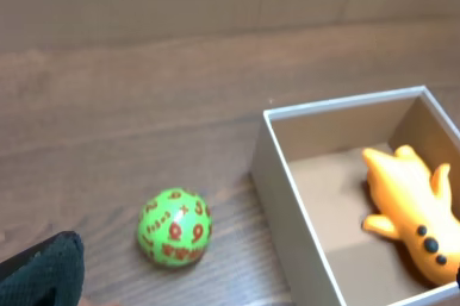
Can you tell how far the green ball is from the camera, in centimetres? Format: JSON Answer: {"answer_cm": 31.5}
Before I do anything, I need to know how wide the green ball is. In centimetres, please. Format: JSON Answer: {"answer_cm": 6.0}
